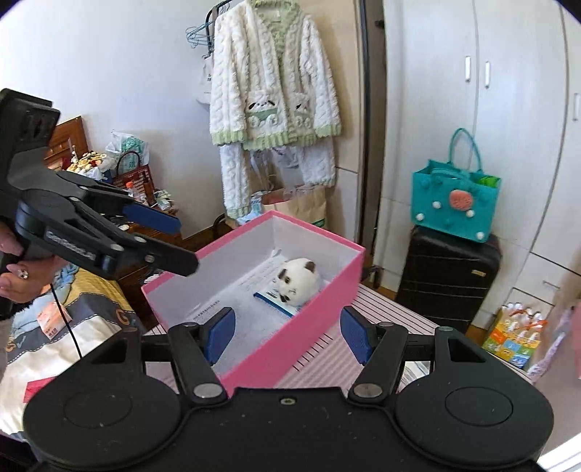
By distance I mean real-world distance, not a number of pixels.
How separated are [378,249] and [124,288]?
116.7 cm

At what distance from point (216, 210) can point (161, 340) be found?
65.52 inches

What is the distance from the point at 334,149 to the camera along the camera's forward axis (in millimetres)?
1230

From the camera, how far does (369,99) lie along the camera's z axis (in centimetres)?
70.4

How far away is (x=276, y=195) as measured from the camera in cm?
131.1

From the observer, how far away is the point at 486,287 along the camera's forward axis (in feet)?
2.365

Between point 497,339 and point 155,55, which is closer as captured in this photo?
point 497,339

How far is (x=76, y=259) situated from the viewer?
111 mm

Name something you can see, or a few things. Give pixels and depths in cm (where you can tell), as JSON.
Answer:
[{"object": "bed", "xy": [75, 326], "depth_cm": 65.7}, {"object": "box", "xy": [254, 349]}, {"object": "whole fleecy white robe", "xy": [276, 80], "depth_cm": 85.4}]

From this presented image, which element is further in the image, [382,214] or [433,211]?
[382,214]

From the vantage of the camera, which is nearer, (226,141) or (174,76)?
(226,141)

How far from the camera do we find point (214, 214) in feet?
5.498

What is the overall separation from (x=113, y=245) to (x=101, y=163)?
3.721 feet

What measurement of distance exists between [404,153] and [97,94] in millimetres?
1395

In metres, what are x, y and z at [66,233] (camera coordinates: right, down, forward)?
(-0.115, -0.010, 0.106)

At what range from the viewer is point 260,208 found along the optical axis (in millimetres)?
1285

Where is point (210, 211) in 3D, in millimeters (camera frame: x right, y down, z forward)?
(-484, -262, 1643)

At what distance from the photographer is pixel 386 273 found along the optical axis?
1266 millimetres
